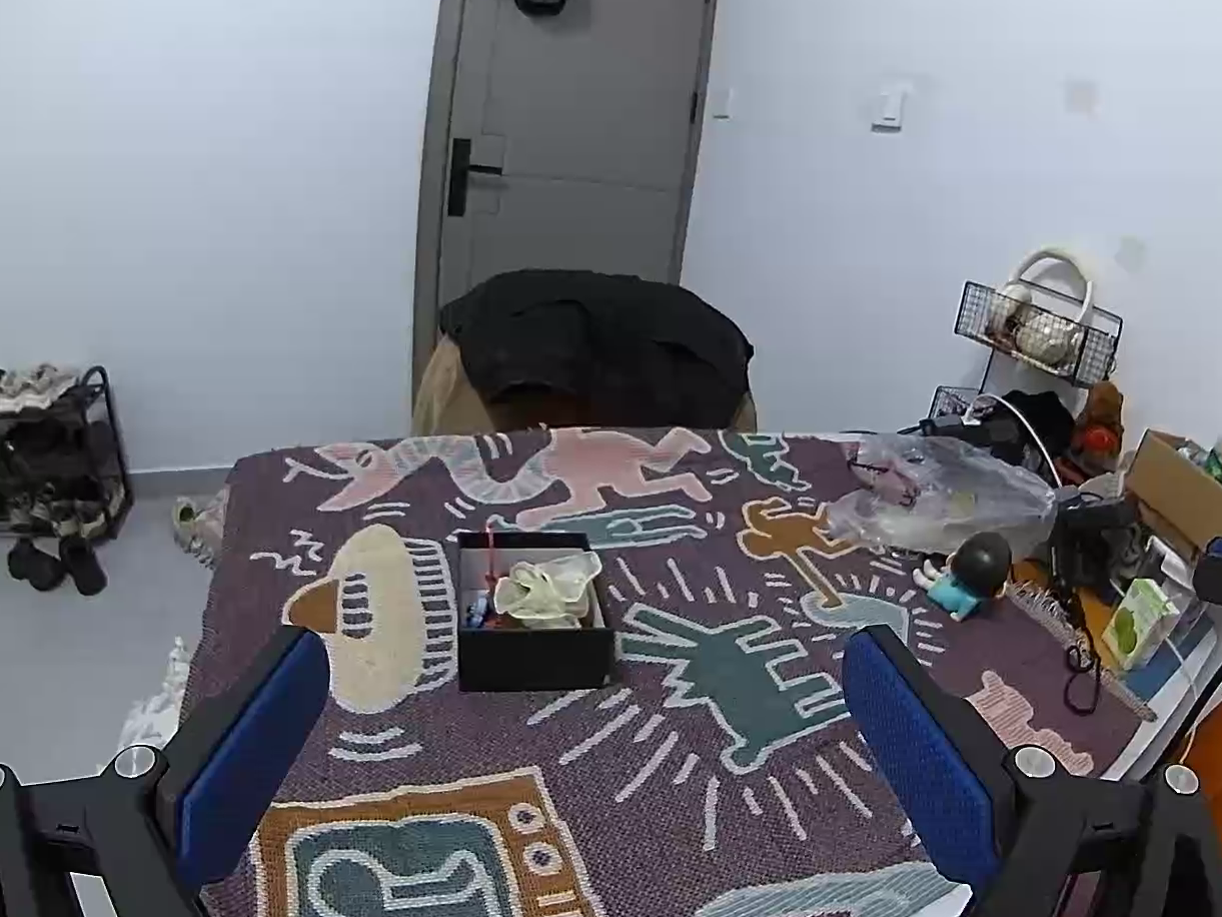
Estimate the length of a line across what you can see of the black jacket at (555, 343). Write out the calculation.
Actual size ≈ 48.2 cm
Edge pixels: (441, 330), (747, 365)
Size in pixels = √((747 − 441)² + (365 − 330)²) = 308 px
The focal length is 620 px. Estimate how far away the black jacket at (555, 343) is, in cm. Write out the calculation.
Depth = focal length × actual size ÷ size in pixels = 620 × 48.2 ÷ 308 = 97.0 cm
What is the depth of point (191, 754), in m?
0.069
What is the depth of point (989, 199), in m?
0.916
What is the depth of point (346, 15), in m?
1.330
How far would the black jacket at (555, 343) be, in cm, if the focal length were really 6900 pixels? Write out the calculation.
Depth = focal length × actual size ÷ size in pixels = 6900 × 48.2 ÷ 308 = 1079.8 cm
